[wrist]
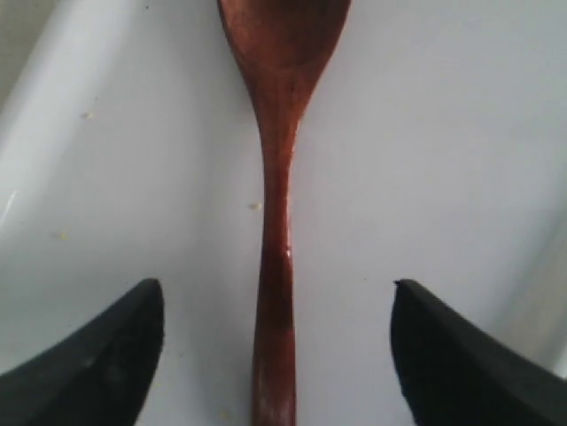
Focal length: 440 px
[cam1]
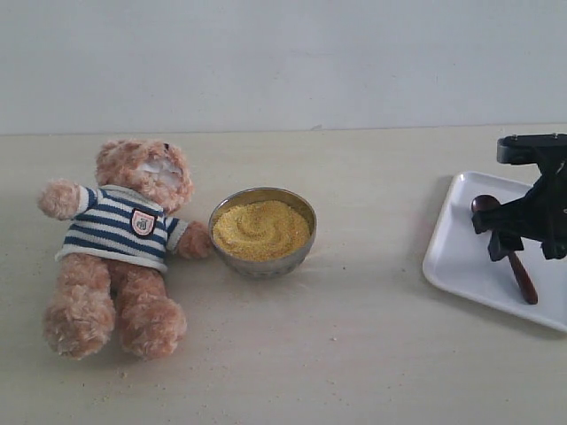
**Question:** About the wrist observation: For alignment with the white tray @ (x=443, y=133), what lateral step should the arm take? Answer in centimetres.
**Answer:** 5.4 centimetres to the right

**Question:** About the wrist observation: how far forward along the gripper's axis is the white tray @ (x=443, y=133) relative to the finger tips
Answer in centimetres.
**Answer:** 4.0 centimetres

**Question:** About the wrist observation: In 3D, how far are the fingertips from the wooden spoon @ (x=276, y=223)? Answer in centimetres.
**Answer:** 3.0 centimetres

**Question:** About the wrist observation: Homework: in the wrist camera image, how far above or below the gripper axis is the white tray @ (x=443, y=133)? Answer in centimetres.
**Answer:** 4.0 centimetres up

